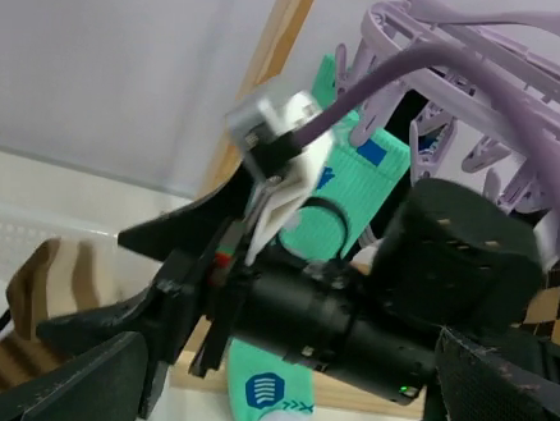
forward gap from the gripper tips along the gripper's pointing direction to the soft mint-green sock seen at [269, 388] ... 18.2 cm
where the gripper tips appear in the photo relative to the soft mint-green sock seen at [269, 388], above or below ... above
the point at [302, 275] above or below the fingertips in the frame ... above
